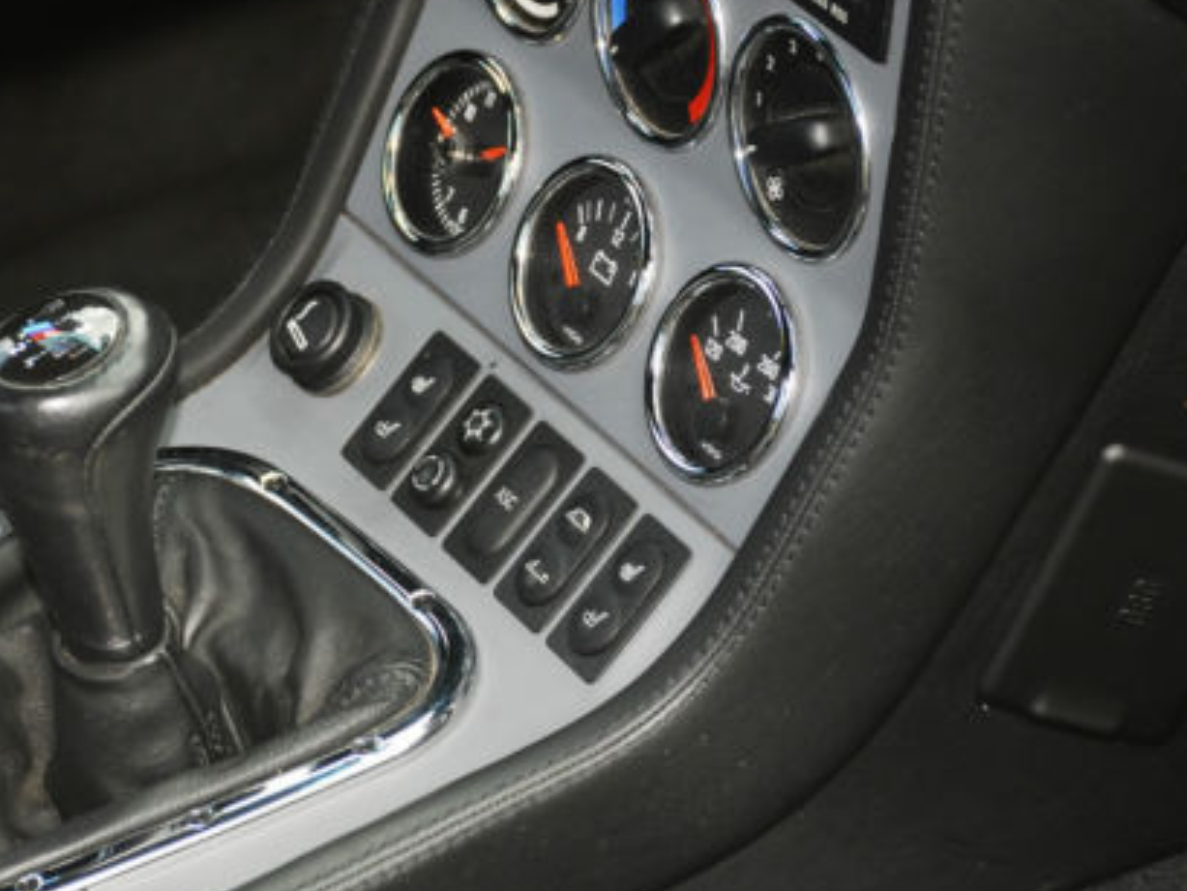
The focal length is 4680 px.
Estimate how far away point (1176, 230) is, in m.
1.157
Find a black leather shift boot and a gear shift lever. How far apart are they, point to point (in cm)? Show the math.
Black leather shift boot: at (79, 744), depth ≈ 119.9 cm
Gear shift lever: at (79, 460), depth ≈ 112.7 cm
Gap in the image plane ≈ 7.7 cm
Depth gap = 119.9 - 112.7 = 7.2 cm
Straight-line distance = √(gap in the image plane² + depth gap²) = √(7.7² + 7.2²) = 10.5 cm
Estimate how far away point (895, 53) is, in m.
1.154
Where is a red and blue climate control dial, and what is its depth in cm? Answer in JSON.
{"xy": [657, 30], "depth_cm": 123.1}
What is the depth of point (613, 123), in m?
1.255
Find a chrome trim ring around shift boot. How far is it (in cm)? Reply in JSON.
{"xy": [163, 831], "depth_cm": 118.7}
